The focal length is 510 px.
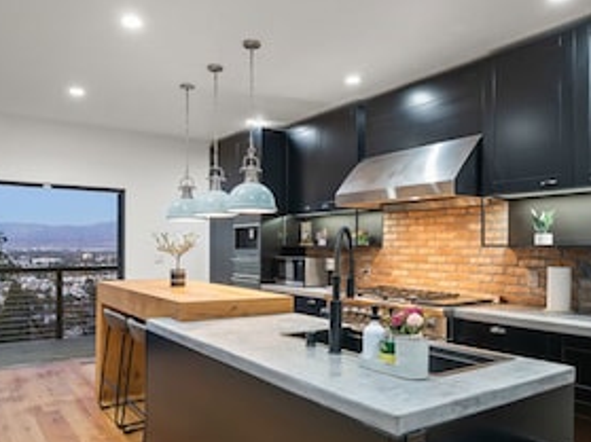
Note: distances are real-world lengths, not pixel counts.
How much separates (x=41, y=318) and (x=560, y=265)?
5.63 meters

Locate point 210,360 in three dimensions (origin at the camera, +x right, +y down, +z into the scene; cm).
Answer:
(-37, 61, 215)

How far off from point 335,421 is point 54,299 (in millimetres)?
5649

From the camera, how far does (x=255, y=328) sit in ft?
8.11

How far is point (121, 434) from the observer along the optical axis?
3.38 meters

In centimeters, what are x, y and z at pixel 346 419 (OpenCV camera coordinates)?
(14, 56, 139)

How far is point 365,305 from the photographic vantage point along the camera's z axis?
4.04 metres

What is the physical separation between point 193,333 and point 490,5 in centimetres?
246

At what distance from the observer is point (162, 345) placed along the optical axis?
104 inches

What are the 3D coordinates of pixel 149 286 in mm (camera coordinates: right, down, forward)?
(-1222, 561, 4141)

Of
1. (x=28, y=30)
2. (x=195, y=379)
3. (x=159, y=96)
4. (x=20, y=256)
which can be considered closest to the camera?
(x=195, y=379)

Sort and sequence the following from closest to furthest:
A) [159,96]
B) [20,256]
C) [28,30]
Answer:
[28,30] → [159,96] → [20,256]

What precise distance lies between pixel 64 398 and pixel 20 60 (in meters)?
2.72

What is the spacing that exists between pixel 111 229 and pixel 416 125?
3.93 m

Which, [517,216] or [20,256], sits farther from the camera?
[20,256]

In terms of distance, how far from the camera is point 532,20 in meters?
3.28

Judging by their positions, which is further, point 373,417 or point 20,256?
point 20,256

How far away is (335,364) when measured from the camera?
172 cm

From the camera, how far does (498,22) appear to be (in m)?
3.30

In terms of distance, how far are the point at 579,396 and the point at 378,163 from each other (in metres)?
2.36

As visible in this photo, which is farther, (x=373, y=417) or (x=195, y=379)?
(x=195, y=379)

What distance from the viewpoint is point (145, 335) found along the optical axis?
299 cm

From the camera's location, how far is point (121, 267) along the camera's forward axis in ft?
20.1
